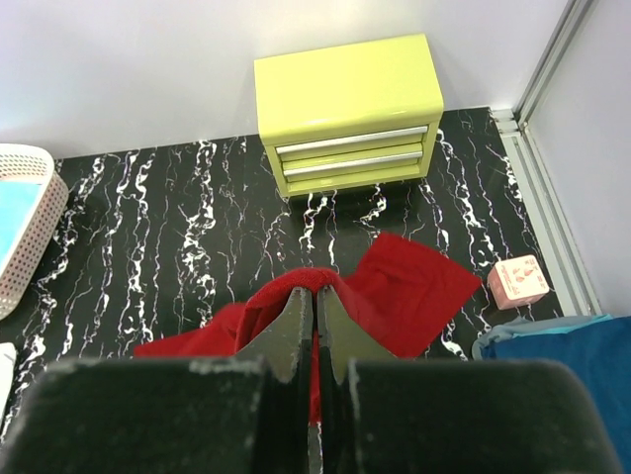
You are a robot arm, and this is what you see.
Operator: What distance is there between the point at x=530, y=163 and the point at x=200, y=245?
(a) 0.451 m
(b) 0.640 m
Robot: b
Operator: What's the depth of the point at x=530, y=163 in this frame?
(a) 1.261 m
(b) 0.730 m
Robot: b
Operator: What's nearer the camera in this picture, the point at x=432, y=356 or the point at x=132, y=173?
(a) the point at x=432, y=356
(b) the point at x=132, y=173
Robot: a
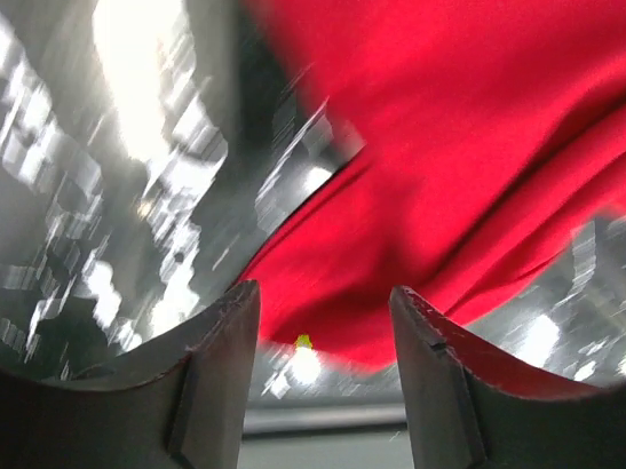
Operator: What distance is there between the point at x=491, y=149 and the point at x=561, y=322?
(a) 0.254 m
(b) 0.134 m
(c) 0.071 m
Robot: b
Operator: What's the depth of the point at x=104, y=231 in this frame?
(a) 0.056 m
(b) 0.184 m
(c) 0.101 m
Robot: b
Operator: What's nearer the camera in this picture, the point at x=182, y=432 or the point at x=561, y=322?
(a) the point at x=561, y=322
(b) the point at x=182, y=432
Robot: b
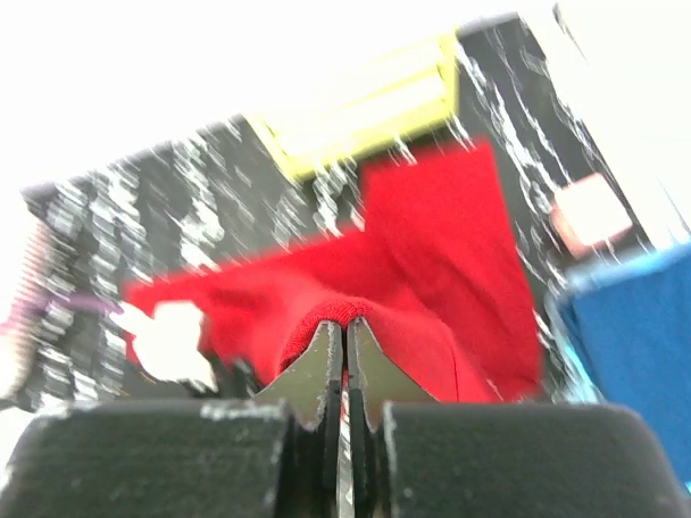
Operator: What distance is there between the point at x=293, y=195 and the point at x=91, y=169?
(a) 0.858 m
(b) 0.184 m
(c) 0.398 m
Robot: c
Operator: What's the depth of the point at x=74, y=386 in this frame?
(a) 0.678 m
(b) 0.313 m
Robot: a
Operator: What's nearer the camera in this picture, the point at x=51, y=41 or the point at x=91, y=169?
(a) the point at x=91, y=169
(b) the point at x=51, y=41
Robot: b
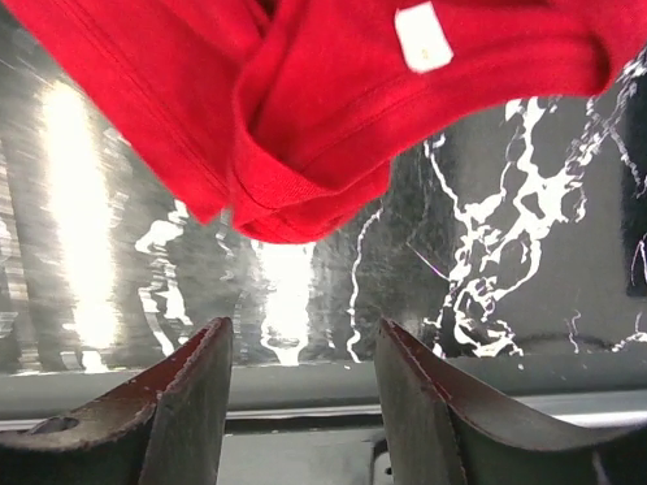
Operator: What distance is there between the point at x=212, y=299 and the point at x=269, y=451?
(a) 0.102 m
(b) 0.067 m
(c) 0.153 m
Robot: a
Operator: What's the depth of the point at x=396, y=126 in this frame?
(a) 0.127 m
(b) 0.205 m
Robot: b
Operator: What's nearer the camera in this picture, the point at x=596, y=355 or the point at x=194, y=125?
(a) the point at x=194, y=125
(b) the point at x=596, y=355
Robot: a
